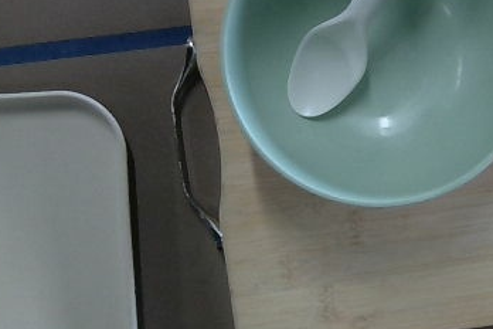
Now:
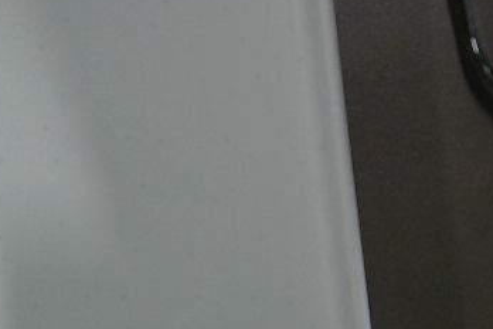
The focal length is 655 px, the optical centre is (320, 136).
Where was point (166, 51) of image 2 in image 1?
[64, 183]
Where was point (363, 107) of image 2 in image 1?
[144, 210]
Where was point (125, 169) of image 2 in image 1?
[44, 231]
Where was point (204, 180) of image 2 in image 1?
[77, 237]
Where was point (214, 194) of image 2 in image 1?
[80, 243]
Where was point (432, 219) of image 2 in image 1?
[170, 258]
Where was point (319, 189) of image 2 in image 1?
[124, 243]
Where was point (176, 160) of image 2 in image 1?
[66, 228]
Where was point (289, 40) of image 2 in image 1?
[115, 181]
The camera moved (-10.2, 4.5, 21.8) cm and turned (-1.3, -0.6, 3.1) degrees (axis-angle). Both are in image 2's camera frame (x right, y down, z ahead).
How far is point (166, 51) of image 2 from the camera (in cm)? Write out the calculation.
In image 1: (64, 183)
Lens distortion: small
Without the rotation = (64, 183) rotated by (1.3, 0.6, -3.1) degrees = (75, 181)
Parallax in y = 181 - 51 = 130 px
Pixels from centre = 181 - 136 = 45 px
Depth = (focal length × move down - pixels from centre × move ahead) / parallax = (655 × 4.5 - 45 × 21.8) / 130 = (2947.5 - 981) / 130 = 1966.5 / 130 = 15.1 cm
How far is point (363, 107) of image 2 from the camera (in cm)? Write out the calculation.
In image 1: (144, 210)
Lens distortion: small
Without the rotation = (144, 210) rotated by (1.3, 0.6, -3.1) degrees = (156, 204)
Parallax in x = 156 - 363 = -207 px
Pixels from centre = 156 - 320 = -164 px
Depth = (focal length × move right - pixels from centre × move ahead) / parallax = (655 × (-10.2) - (-164) × 21.8) / (-207) = (-6681 - (-3575.2)) / (-207) = -3105.8 / (-207) = 15.0 cm
